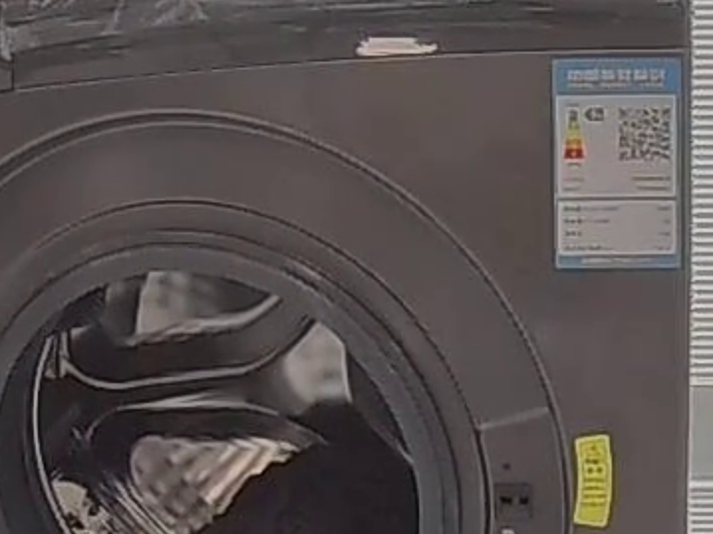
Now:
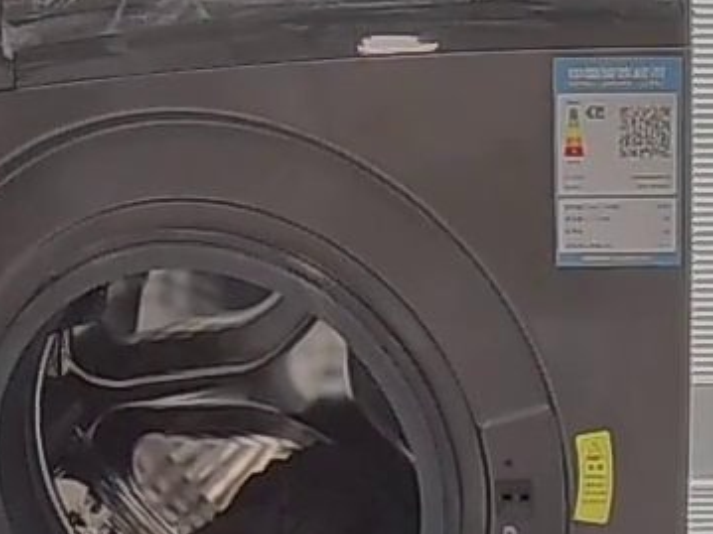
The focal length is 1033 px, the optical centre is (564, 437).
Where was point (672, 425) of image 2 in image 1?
[672, 428]
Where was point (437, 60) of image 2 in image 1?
[436, 62]
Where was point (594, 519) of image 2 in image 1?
[594, 522]
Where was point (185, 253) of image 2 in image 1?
[183, 254]
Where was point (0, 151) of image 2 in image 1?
out of view
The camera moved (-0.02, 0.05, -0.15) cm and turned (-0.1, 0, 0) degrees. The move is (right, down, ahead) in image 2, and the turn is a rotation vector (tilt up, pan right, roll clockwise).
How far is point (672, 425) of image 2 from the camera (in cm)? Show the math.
Same point in image 1: (672, 428)
Lens distortion: small
Without the rotation = (672, 428) rotated by (0.1, 0, 0) degrees = (672, 426)
Parallax in y = 426 - 425 = 1 px, too small to triangulate
Depth ≈ 56.7 cm
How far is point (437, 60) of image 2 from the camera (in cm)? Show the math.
Same point in image 1: (436, 62)
Lens distortion: too large to triangulate
Depth ≈ 50.9 cm
